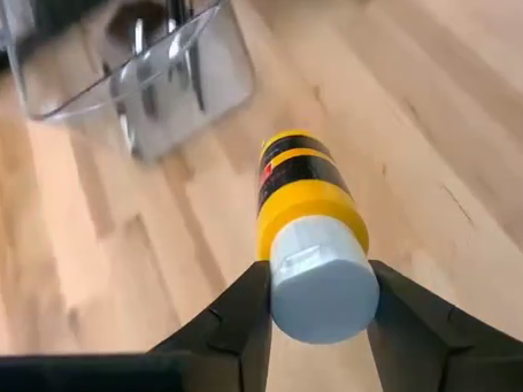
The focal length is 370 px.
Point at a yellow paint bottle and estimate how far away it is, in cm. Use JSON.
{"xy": [312, 230], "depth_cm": 9.4}
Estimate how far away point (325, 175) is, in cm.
11.9
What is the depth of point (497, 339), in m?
0.06
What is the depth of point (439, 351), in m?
0.06
